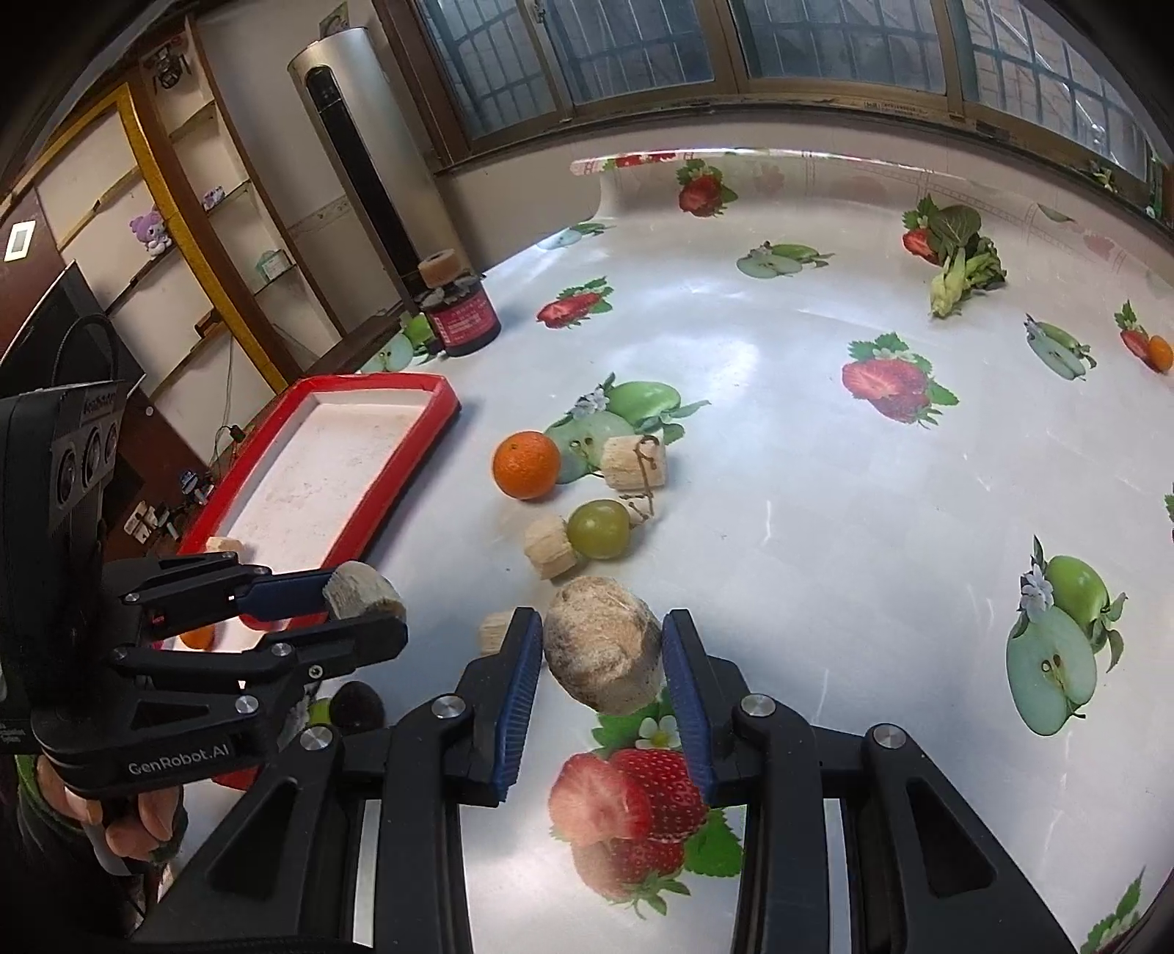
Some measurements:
Query: Does the green grape @ (596, 528) measure less than 70mm from side to side? (yes/no)
Result: yes
Query: Tell me how wide the orange @ (527, 455) is. Answer in mm. Tell me briefly.
Result: It measures about 35mm.
Query: Could you tell me how far apart the red-rimmed white tray @ (312, 485) and the red fruit @ (596, 803) really are (mm)? Tell me briefly.
Result: It's about 301mm.
Query: Find the depth of the red fruit @ (596, 803). Answer in mm. Tell me briefly.
Result: It's 138mm away.
